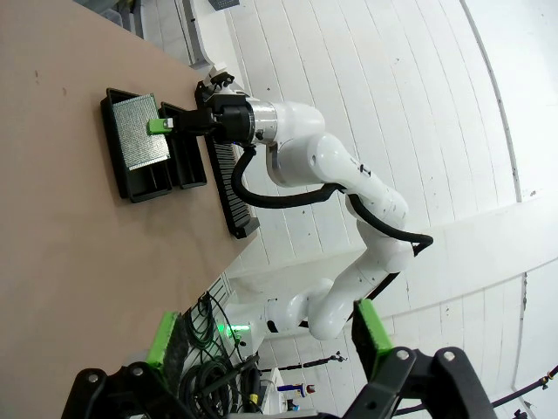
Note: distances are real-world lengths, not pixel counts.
est. distance the spot at pixel column 212, row 239 to the spot at pixel column 448, row 84	1.92 m.
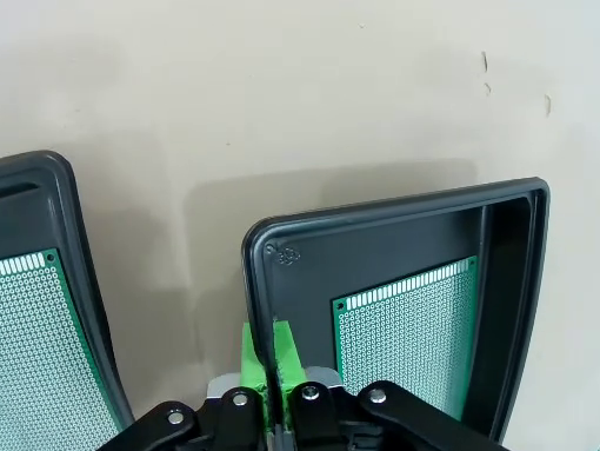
est. distance the spot at pixel column 259, row 31 to the spot at pixel column 377, row 251	0.10 m.
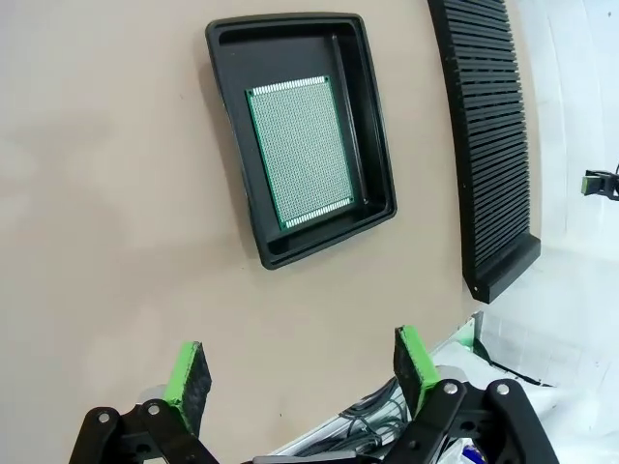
est. distance the spot at pixel column 387, row 442 to the spot at pixel column 558, row 131	1.39 m.
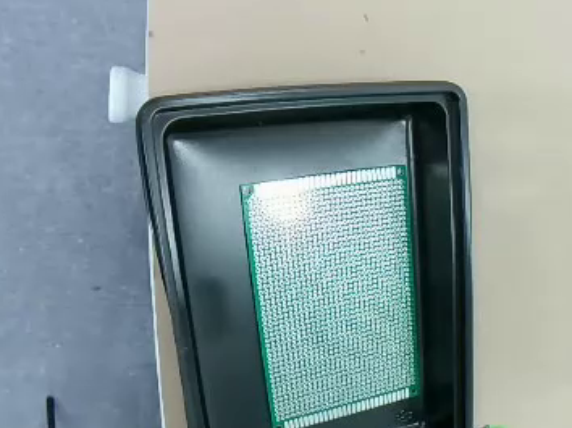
est. distance the spot at pixel column 196, row 199 to the spot at pixel column 152, row 154	0.04 m.
